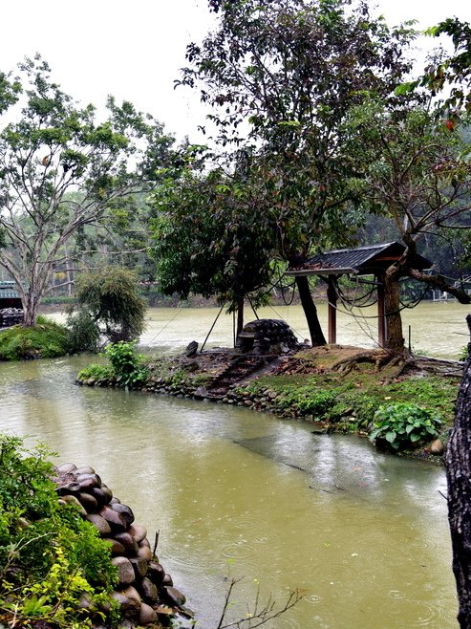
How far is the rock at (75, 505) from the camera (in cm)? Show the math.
Edge pixels: (59, 497), (87, 514)
Actual size ~ 24.7 cm
Size in pixels = sqrt((87 - 59)**2 + (514 - 497)**2) = 33 px
Focal length ~ 630 px
Distance = focal length * actual size / size in pixels = 630 * 24.7 / 33 = 471.5 cm
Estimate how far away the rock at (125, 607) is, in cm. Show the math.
Edge pixels: (113, 601), (141, 601)
Actual size ~ 18.5 cm
Size in pixels = 141 - 113 = 28 px
Distance = focal length * actual size / size in pixels = 630 * 18.5 / 28 = 416.2 cm
